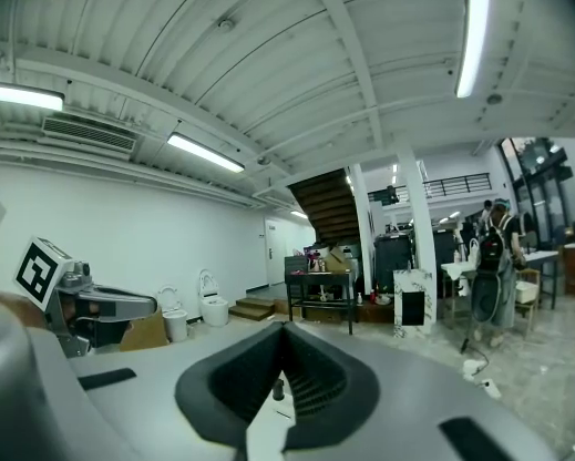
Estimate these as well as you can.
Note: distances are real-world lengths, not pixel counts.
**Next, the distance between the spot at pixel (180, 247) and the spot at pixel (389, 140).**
The distance is about 398.3 cm.

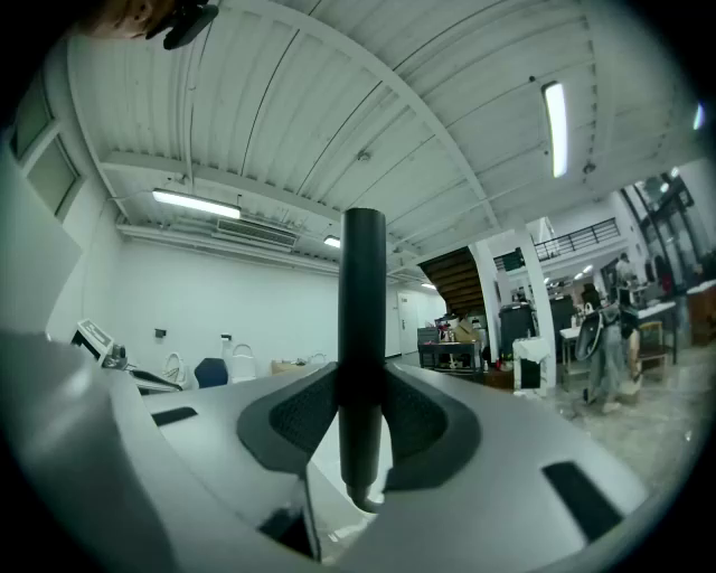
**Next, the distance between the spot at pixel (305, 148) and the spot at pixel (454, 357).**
The distance is about 370.1 cm.

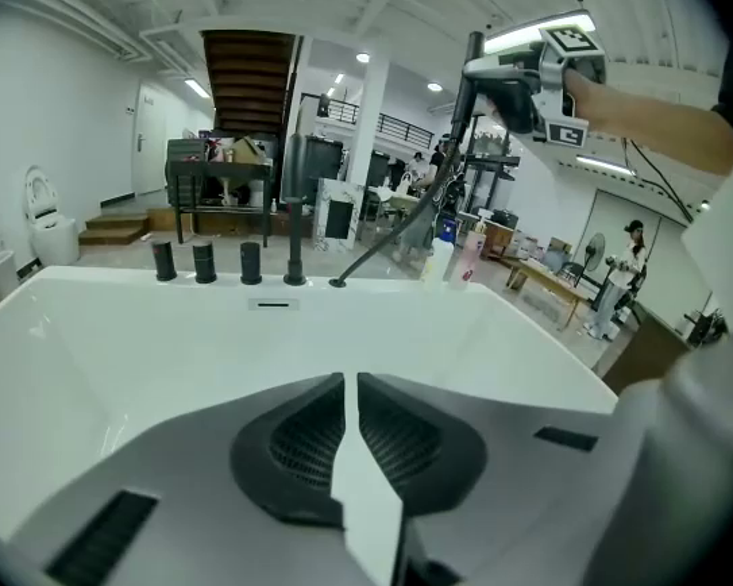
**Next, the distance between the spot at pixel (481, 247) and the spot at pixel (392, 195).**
The distance is about 215.9 cm.

